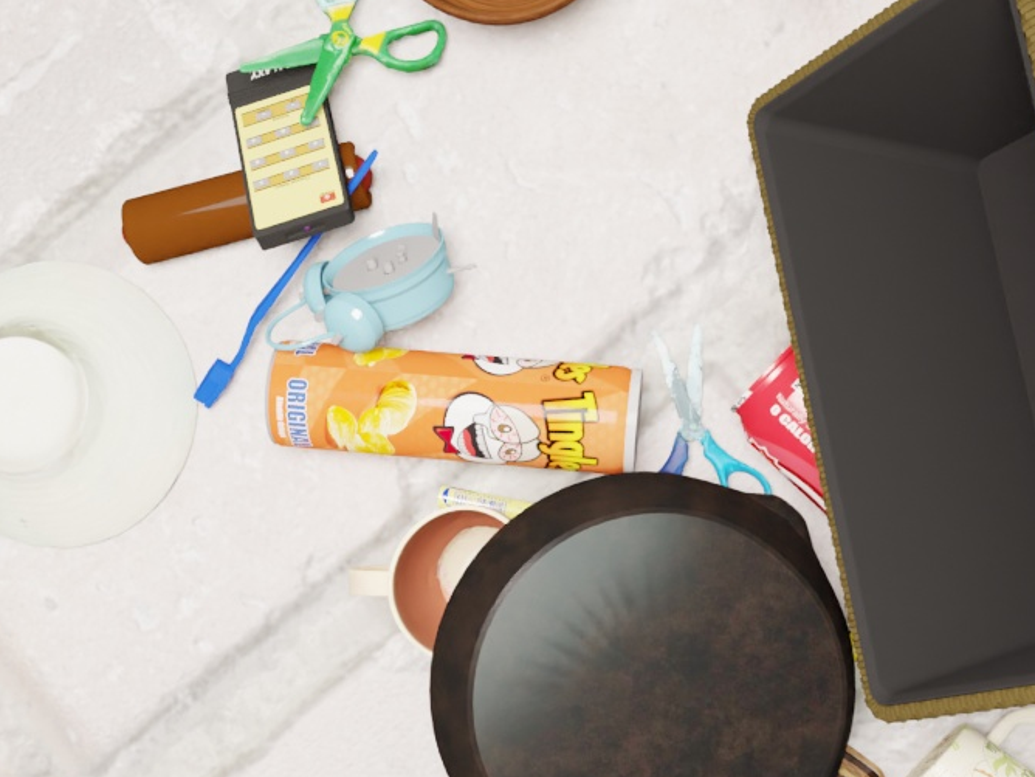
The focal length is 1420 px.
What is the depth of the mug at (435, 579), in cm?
80.4
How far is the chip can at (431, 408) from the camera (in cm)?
82.3
